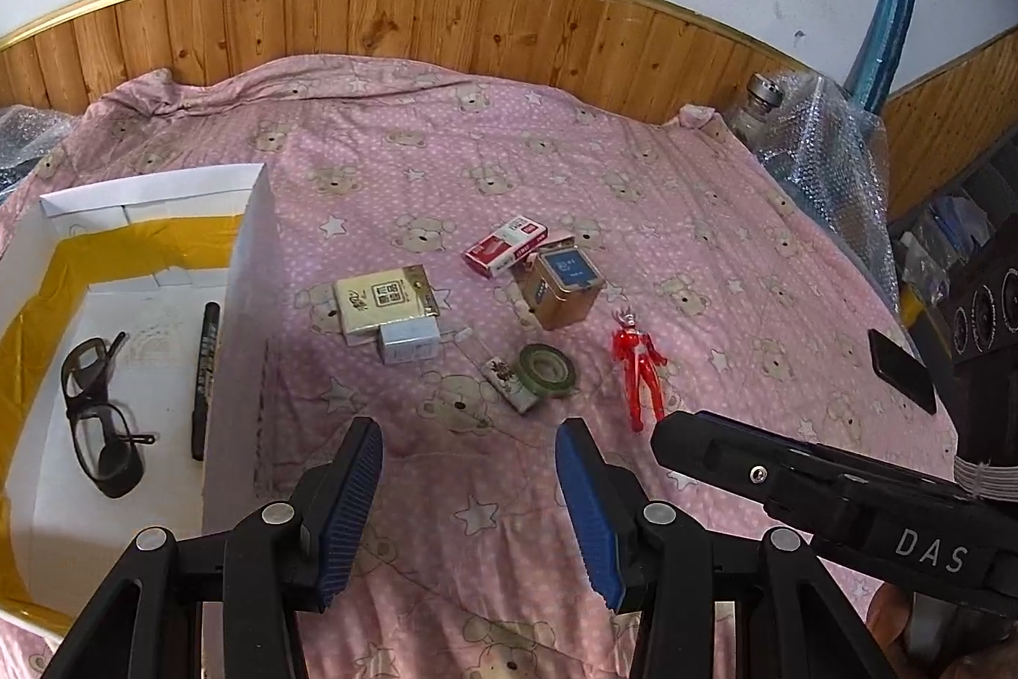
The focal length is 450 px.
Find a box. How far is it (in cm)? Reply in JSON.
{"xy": [517, 238], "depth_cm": 40.0}
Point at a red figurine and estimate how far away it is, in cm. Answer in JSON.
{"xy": [634, 349], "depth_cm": 36.4}
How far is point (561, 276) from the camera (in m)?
0.354
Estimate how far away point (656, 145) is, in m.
0.625
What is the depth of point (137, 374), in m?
0.285
